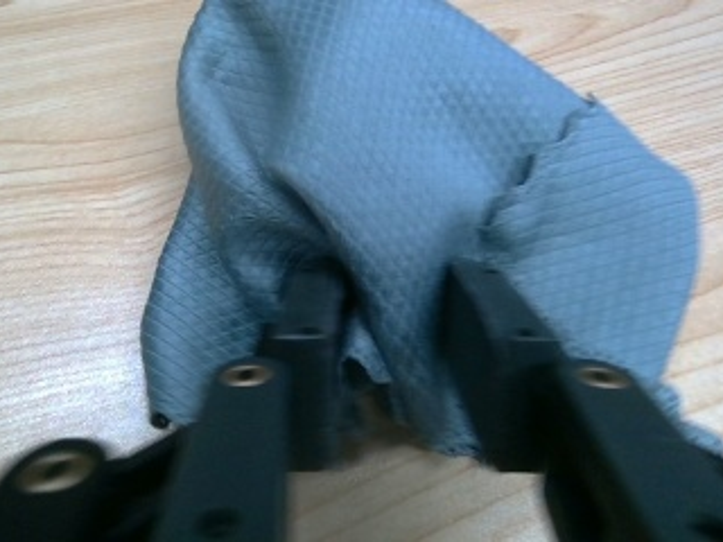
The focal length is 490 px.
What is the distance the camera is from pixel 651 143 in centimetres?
15.9

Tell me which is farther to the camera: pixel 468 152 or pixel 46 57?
pixel 46 57

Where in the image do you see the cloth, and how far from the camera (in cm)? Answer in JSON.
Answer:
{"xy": [410, 145], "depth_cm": 10.1}

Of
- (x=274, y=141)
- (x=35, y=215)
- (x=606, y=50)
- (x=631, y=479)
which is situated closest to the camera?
(x=631, y=479)

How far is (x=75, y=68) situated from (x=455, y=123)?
0.398 ft

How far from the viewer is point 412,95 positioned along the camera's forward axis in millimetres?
105

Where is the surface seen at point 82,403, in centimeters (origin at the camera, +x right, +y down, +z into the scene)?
(-5.9, 2.8, 10.2)

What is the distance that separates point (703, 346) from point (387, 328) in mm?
88

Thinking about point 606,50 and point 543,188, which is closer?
point 543,188

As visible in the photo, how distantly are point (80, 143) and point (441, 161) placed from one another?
10.3cm

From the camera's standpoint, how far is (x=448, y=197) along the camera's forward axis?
0.10 metres

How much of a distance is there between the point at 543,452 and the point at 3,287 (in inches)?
4.73

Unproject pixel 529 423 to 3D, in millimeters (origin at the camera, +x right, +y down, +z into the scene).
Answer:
(24, 22, 70)

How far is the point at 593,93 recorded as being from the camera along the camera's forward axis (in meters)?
0.17

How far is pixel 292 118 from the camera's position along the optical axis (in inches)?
3.81

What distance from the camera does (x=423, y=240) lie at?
0.315 ft

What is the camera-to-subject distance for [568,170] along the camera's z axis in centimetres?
10.8

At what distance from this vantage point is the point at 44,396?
10.2 centimetres
